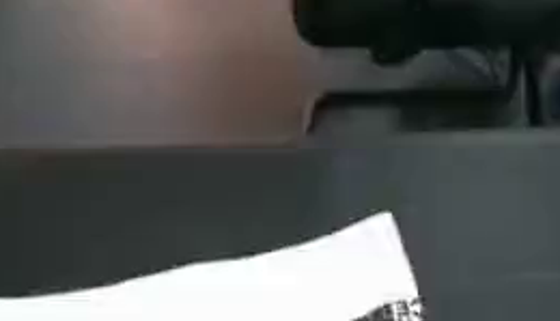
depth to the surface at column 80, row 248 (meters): 0.293
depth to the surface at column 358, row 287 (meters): 0.251
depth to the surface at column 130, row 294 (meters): 0.267
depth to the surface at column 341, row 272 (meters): 0.259
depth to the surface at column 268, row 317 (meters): 0.246
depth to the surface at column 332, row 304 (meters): 0.246
